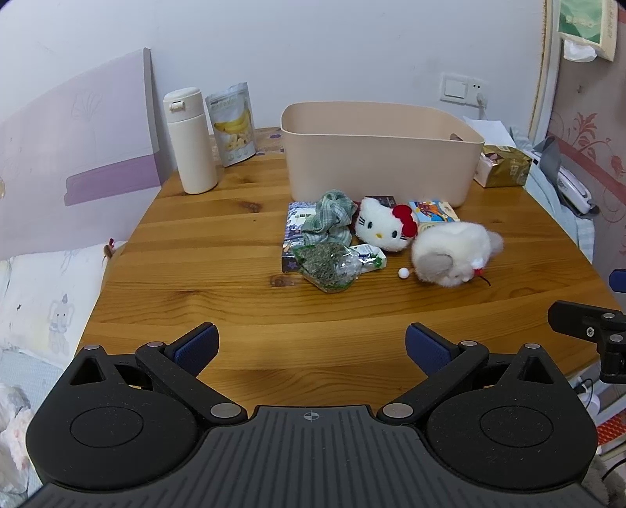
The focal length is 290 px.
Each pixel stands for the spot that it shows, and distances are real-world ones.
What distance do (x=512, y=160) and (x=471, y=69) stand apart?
1.341ft

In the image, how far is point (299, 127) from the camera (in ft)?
1.625

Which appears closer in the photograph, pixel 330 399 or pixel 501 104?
pixel 330 399

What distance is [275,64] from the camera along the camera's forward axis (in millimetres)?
616

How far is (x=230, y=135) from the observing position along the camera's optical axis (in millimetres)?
518

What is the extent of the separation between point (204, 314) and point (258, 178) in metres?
0.293

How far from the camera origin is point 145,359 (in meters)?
0.081

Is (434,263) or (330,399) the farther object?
(434,263)

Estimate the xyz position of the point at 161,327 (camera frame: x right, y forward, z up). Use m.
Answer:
(-0.157, 0.272, -0.075)

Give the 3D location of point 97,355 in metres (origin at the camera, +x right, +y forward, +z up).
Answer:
(-0.073, 0.076, -0.034)

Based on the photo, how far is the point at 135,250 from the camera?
1.202 ft

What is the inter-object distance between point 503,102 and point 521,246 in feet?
2.152

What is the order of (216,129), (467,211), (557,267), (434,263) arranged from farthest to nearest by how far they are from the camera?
(216,129) > (467,211) > (557,267) > (434,263)

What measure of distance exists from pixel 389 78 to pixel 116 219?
2.838ft

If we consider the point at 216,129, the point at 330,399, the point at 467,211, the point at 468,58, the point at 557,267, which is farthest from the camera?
the point at 468,58

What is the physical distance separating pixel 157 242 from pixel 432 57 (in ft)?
2.606

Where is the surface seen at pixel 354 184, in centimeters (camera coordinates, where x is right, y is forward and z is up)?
(5.6, 37.4, 9.4)

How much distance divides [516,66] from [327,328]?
97.1cm

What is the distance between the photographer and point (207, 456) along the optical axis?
0.044m

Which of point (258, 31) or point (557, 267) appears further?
point (258, 31)

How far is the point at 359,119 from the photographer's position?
494 mm

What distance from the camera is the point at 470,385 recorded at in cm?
7.7

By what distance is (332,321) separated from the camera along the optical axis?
10.95 inches
